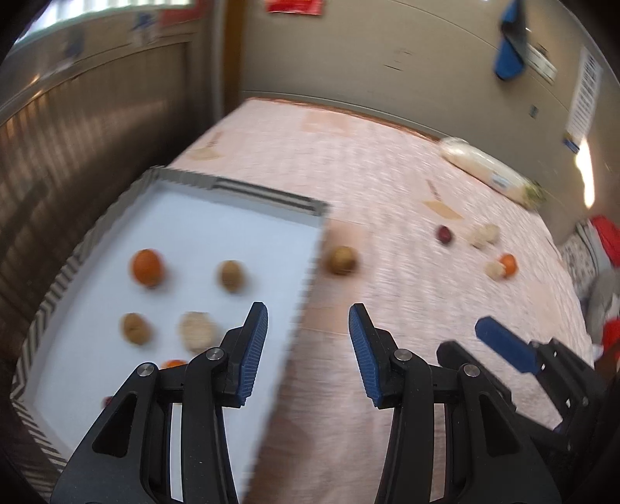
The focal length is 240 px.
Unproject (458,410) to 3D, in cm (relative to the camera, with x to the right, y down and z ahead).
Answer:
(4.8, 5.0, 5.2)

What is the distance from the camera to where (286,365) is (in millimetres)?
164

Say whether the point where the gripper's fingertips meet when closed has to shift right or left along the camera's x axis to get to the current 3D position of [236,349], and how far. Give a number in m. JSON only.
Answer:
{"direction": "left", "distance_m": 0.026}

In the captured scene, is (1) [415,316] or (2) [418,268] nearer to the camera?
(1) [415,316]

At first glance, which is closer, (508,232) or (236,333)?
(236,333)

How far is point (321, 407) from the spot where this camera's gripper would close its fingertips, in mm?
80

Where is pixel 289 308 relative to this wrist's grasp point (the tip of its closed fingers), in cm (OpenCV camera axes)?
(-1.4, 1.1, 6.3)

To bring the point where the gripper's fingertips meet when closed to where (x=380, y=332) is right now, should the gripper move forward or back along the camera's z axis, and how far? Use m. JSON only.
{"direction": "back", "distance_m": 0.039}

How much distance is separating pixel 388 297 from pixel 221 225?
183 millimetres

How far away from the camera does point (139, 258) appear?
16.4 cm

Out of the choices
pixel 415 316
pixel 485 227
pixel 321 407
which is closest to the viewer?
pixel 321 407

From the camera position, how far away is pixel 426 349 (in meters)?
0.18

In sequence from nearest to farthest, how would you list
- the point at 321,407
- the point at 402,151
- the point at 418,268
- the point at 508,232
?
the point at 321,407 < the point at 418,268 < the point at 508,232 < the point at 402,151

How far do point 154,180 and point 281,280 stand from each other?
20.7cm

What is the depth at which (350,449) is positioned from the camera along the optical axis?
0.13 m

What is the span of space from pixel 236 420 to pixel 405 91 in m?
0.84

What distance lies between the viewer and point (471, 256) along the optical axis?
0.27 meters

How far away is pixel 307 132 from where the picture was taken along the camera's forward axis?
417 millimetres

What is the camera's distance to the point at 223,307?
0.18 meters

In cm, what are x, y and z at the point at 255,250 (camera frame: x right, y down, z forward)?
(-4.9, -0.3, 22.5)

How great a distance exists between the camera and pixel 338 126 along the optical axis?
1.513 feet

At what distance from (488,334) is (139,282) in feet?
0.89

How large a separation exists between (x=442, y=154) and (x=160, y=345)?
613 millimetres

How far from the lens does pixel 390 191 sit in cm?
32.7

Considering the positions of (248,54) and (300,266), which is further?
(248,54)

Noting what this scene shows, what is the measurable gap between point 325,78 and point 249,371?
0.78 meters

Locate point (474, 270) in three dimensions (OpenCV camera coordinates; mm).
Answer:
(220, 22, 256)
